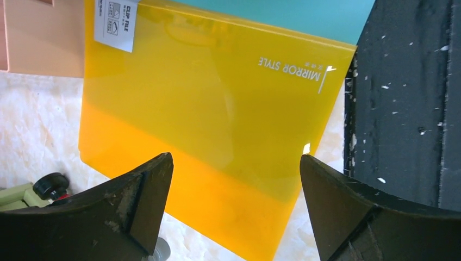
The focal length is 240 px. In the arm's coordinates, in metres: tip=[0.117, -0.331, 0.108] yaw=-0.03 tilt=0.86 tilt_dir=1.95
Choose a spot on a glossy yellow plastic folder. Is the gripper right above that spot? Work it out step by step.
Glossy yellow plastic folder: at (218, 95)
Spot straight below the gripper: (270, 143)
Offset right in the picture ≈ -0.054 m
Offset up in the picture ≈ 0.046 m
Picture right, in the arm's axes = (cos(yaw), sin(yaw)) = (cos(-0.03), sin(-0.03)) = (1.000, -0.030)
Picture up, in the arm's axes = (-sin(yaw), cos(yaw)) = (0.030, 1.000)
Move = offset right * picture right + offset up * picture up = -0.054 * (1.000, -0.030) + 0.046 * (0.030, 1.000) = (-0.053, 0.048) m
New position = tip + move = (0.117, -0.331) + (-0.053, 0.048) = (0.064, -0.283) m
Length of the move = sqrt((-0.053)^2 + 0.048^2) = 0.072 m
Lined up (within 0.02 m)? 0.072 >= 0.02, so no
